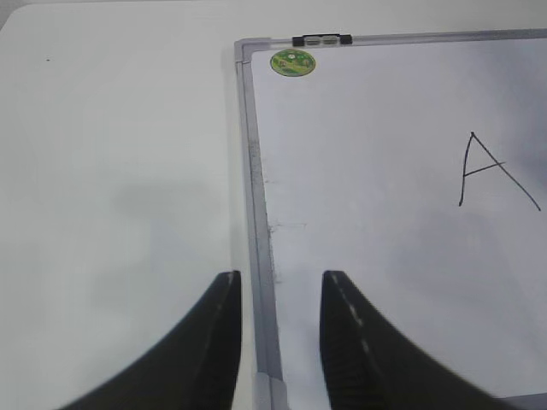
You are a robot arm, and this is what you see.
**Let me know the depth of the pale table located at (x=120, y=153).
1: 0.759 meters
2: 0.411 meters**
2

**Can you tell how far point (x=425, y=312) is from the camera?
1: 0.318 meters
2: 0.031 meters
3: 0.146 meters
4: 0.067 meters**
1

**Point (x=71, y=291) is it farther from camera than point (x=396, y=354)?
1: Yes
2: No**
1

**Distance from point (x=396, y=354) to the pale table located at (x=120, y=153)?
1: 0.381 meters
2: 0.268 meters
3: 0.188 meters
4: 0.543 meters**
1

**Compute the depth difference, point (x=14, y=120) minus point (x=243, y=232).
1: 0.162 meters
2: 0.112 meters
3: 0.078 meters
4: 0.234 meters**
3

**Please determine how far apart point (x=71, y=291) and point (x=300, y=82) are.
1: 0.318 meters
2: 0.148 meters
3: 1.475 meters
4: 0.685 meters**
1

**Camera-to-point (x=384, y=88) range?
1: 0.480 meters
2: 0.984 meters**
1

